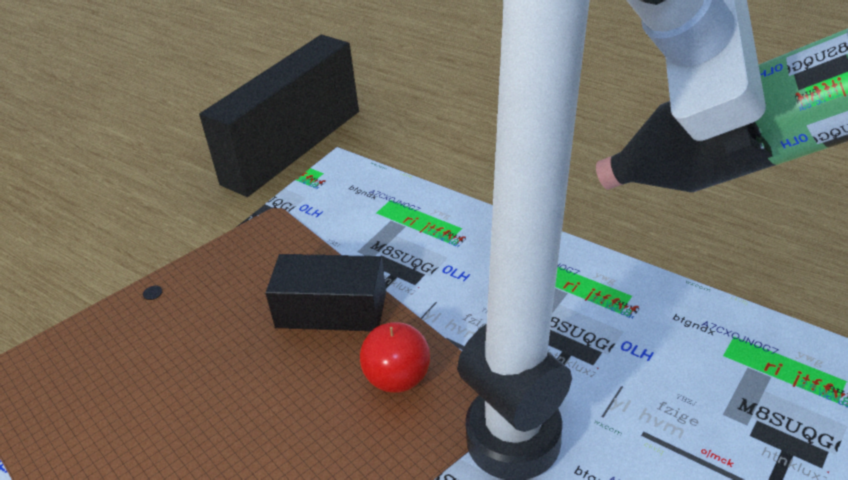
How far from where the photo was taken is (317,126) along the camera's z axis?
2581mm

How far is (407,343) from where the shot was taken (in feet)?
2.545

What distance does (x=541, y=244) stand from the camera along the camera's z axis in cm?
57.6

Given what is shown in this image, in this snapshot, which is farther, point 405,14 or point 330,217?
point 405,14

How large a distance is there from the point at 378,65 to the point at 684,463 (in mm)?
2413

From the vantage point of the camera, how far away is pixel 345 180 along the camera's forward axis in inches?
42.37

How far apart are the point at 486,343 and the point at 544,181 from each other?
17.5cm

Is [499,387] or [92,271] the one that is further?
[92,271]

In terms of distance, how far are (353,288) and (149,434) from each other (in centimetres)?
23.9

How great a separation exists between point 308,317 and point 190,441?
0.557 ft

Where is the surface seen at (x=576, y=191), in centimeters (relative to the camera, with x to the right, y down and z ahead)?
(43.2, -13.7, 235.1)

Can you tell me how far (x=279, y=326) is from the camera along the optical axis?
880mm

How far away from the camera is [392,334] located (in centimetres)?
77.8

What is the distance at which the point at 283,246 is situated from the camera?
3.224 feet

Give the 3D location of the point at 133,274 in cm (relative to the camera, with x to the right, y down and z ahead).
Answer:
(-77.4, 9.2, 221.3)

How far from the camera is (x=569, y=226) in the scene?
2.240 m
